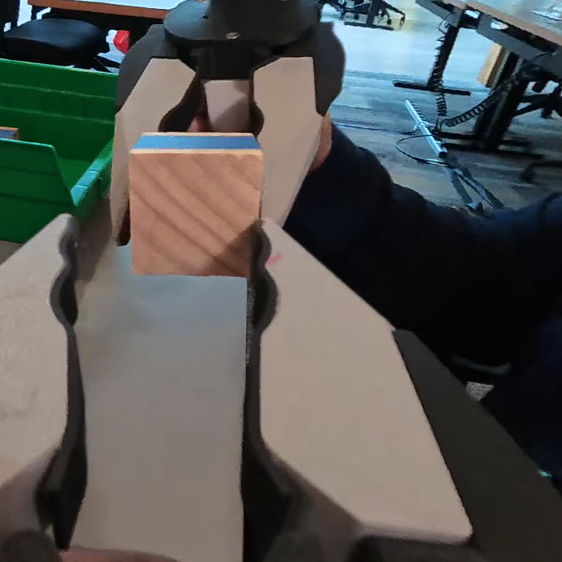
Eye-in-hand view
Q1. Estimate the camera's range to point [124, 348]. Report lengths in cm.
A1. Around 34.8 centimeters

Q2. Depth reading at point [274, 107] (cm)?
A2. Around 20.5 centimeters

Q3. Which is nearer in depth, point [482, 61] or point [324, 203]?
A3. Point [324, 203]

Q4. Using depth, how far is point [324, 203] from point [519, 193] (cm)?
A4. Around 270.0 centimeters

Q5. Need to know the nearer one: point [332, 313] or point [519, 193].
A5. Point [332, 313]

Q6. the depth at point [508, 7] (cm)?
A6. Around 267.4 centimeters

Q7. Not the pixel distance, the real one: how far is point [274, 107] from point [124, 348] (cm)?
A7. Around 21.3 centimeters

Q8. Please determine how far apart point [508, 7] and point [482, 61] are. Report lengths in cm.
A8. Around 240.4 centimeters

